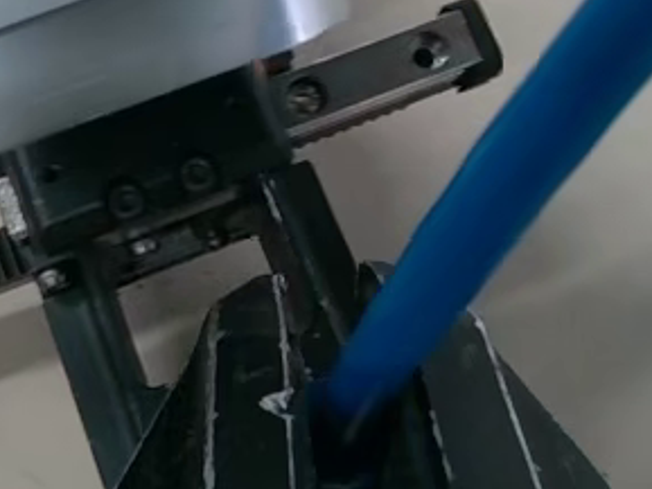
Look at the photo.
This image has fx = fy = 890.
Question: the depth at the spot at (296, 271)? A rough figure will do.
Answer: 14 cm.

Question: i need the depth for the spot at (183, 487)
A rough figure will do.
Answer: 6 cm.

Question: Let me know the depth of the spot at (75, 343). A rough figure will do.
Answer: 13 cm.

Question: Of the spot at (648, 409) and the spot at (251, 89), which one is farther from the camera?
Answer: The spot at (648, 409).

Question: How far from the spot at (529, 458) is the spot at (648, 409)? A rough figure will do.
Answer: 10 cm.

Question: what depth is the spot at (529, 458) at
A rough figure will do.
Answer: 7 cm.

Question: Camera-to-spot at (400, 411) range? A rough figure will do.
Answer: 7 cm.

